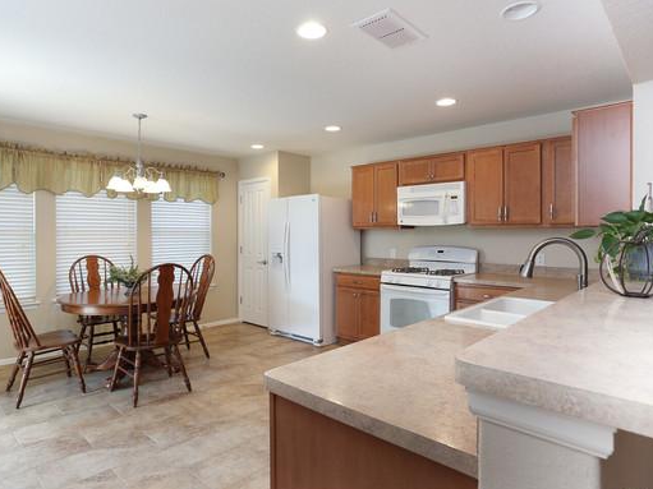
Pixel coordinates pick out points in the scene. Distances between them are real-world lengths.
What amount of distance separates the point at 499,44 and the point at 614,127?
1.00m

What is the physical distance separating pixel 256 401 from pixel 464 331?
2006mm

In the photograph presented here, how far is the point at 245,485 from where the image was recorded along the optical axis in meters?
2.11

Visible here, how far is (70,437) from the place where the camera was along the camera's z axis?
8.38ft

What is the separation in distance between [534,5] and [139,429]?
3312mm

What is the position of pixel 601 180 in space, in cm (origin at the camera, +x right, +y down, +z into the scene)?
(184, -43, 288)

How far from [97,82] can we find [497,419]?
3381mm

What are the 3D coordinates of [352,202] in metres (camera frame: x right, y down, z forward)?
(0.30, -0.51, 5.10)

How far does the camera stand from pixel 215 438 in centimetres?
257

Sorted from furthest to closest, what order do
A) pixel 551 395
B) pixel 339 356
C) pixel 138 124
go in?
pixel 138 124
pixel 339 356
pixel 551 395

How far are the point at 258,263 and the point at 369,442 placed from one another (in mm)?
4773

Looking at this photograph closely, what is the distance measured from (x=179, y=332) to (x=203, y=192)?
7.66 feet

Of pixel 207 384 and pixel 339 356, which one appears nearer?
pixel 339 356

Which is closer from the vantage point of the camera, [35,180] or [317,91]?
[317,91]

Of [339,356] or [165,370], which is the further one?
[165,370]

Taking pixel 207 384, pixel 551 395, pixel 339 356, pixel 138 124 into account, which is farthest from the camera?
pixel 138 124

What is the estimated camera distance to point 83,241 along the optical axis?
4.42 m

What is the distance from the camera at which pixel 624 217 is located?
1.60 m

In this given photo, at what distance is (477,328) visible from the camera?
5.69ft

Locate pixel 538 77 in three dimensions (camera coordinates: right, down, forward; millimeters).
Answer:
(1495, -1181, 3017)

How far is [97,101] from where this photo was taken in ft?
11.2

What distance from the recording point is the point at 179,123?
4.08 metres

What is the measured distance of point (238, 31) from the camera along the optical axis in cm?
228
